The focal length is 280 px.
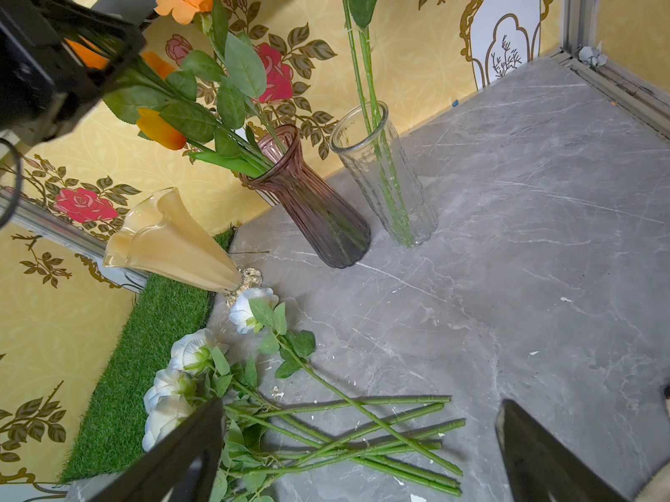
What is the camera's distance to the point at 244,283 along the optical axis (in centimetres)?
58.9

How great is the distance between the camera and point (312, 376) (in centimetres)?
41.6

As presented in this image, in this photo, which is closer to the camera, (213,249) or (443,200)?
(443,200)

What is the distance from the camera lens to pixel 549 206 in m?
0.354

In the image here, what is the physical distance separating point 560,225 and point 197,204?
77.9 cm

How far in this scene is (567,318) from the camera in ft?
0.933

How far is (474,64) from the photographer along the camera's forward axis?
1.757ft

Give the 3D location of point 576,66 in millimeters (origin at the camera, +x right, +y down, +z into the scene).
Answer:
(419, -299, 459)

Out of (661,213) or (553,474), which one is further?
(661,213)

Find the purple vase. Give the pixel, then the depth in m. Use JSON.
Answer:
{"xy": [313, 208], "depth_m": 0.405}

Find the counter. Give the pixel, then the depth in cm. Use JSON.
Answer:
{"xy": [553, 218], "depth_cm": 34.4}

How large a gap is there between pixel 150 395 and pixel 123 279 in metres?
0.537

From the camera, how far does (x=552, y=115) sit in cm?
42.3

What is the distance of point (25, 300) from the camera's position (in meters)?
0.686

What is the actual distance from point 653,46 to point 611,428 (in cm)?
48.3

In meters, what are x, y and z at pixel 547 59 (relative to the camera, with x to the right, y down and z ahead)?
(0.395, -0.333, 0.498)

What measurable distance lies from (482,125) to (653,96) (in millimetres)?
223

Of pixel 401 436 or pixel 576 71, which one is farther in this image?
pixel 576 71

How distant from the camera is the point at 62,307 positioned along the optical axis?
0.736 metres
